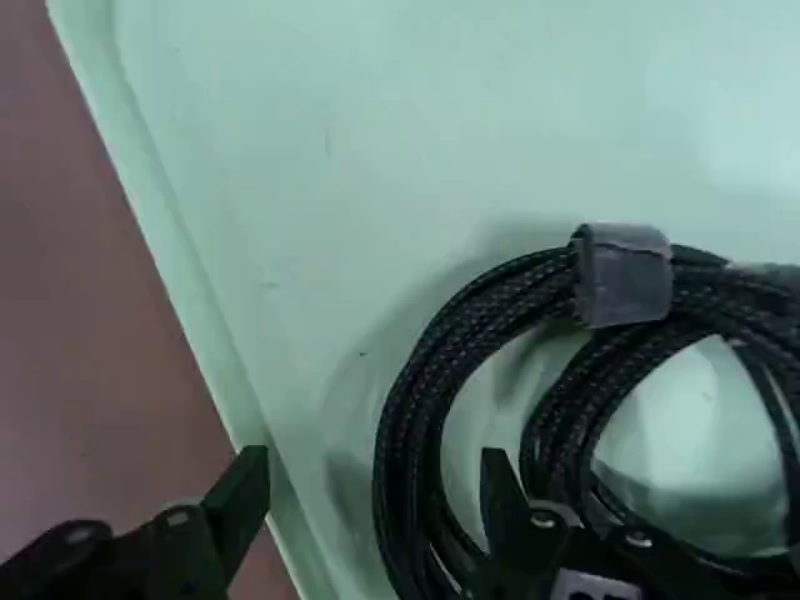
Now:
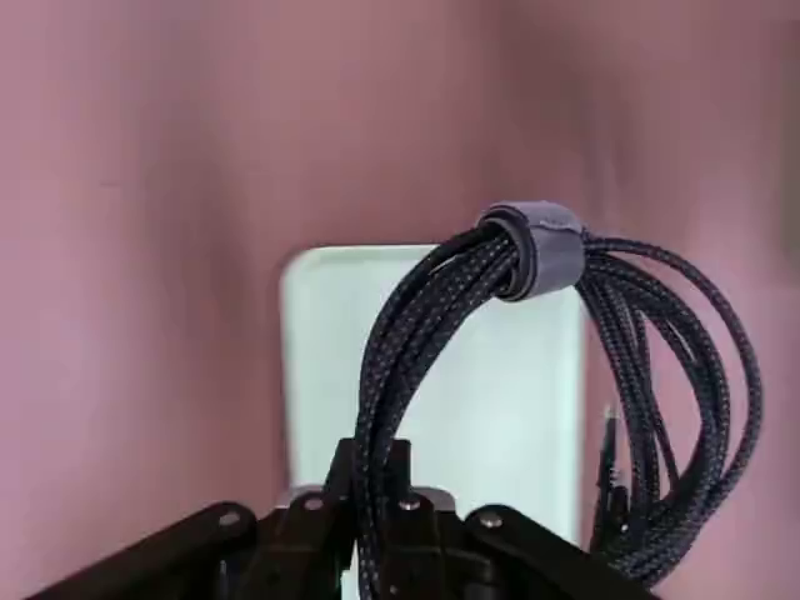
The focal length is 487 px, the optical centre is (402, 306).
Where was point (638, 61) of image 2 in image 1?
out of view
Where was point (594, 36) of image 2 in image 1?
out of view
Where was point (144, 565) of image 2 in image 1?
on the gripper
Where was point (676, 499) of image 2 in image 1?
moved
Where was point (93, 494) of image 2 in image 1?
out of view
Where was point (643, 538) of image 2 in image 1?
moved
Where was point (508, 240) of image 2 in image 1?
moved
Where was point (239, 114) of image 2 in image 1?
out of view
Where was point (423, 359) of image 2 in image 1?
moved
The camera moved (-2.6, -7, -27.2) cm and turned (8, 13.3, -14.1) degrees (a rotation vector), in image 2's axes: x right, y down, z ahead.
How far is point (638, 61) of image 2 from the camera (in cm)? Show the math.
Same point in image 1: out of view, so can't triangulate
Depth by eye ≈ 41.8 cm
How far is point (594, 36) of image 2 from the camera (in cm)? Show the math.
Same point in image 1: out of view, so can't triangulate
Depth by eye ≈ 41.0 cm
